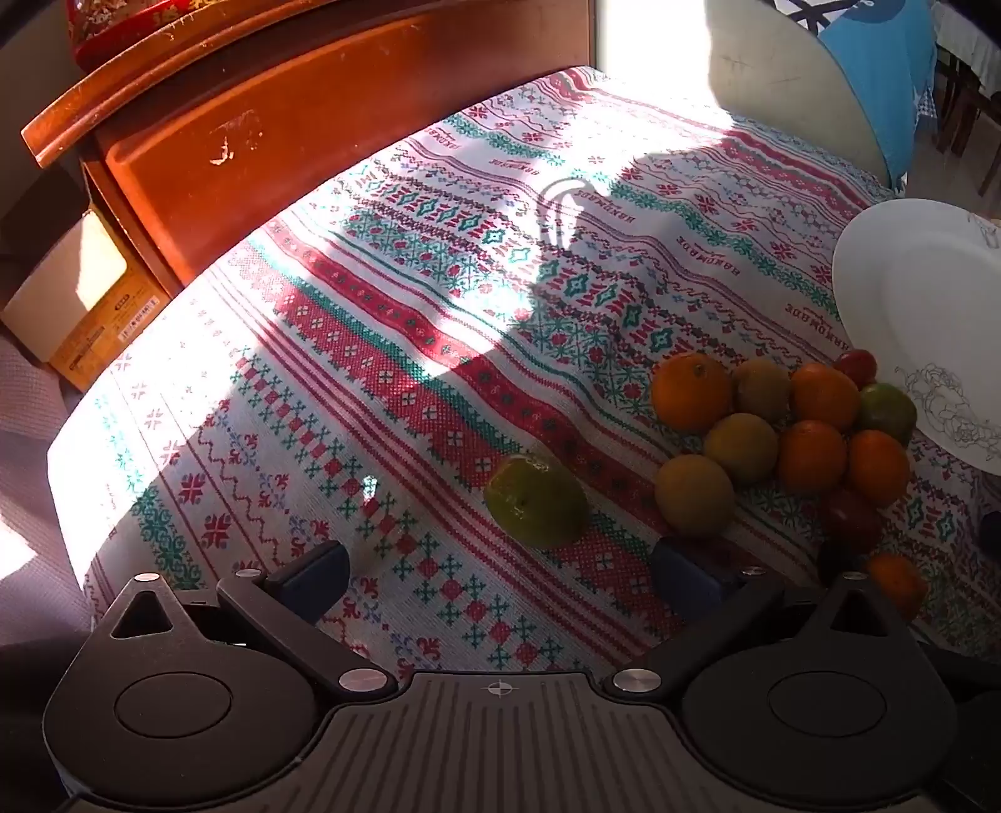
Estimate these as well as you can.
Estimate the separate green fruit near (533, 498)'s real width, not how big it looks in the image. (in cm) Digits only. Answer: 3
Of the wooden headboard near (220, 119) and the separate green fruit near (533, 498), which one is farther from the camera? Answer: wooden headboard
